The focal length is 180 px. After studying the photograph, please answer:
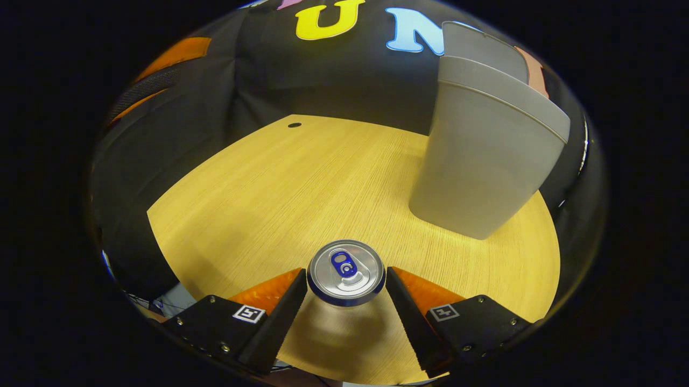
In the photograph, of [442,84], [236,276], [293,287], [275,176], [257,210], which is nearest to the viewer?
[293,287]

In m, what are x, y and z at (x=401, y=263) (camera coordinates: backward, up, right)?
(-0.211, -0.100, 0.076)

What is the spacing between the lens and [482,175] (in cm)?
16.0

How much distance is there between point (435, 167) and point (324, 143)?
0.326 metres

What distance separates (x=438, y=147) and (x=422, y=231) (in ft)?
0.491

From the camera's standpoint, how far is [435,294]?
0.089 metres

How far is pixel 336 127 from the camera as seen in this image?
21.15 inches

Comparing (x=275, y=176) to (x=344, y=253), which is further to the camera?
(x=275, y=176)

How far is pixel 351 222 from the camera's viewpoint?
26.1 centimetres

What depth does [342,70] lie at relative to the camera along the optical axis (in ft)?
1.424

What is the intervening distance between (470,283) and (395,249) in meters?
0.142

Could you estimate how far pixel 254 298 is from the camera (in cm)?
8.3

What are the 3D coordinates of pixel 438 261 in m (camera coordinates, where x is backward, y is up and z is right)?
(-0.209, -0.105, 0.136)

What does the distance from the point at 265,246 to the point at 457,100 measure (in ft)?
1.073

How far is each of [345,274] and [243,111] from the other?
94.0 cm

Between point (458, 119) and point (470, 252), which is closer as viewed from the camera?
point (458, 119)

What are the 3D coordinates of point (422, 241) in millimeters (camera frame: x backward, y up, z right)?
(-235, -74, 117)

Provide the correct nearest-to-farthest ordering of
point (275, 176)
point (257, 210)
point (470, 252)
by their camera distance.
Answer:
point (470, 252) → point (257, 210) → point (275, 176)

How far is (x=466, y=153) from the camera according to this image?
6.16 inches

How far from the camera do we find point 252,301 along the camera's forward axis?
7.9cm

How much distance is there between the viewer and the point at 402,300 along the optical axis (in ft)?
0.322

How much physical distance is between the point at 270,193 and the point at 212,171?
24.5cm
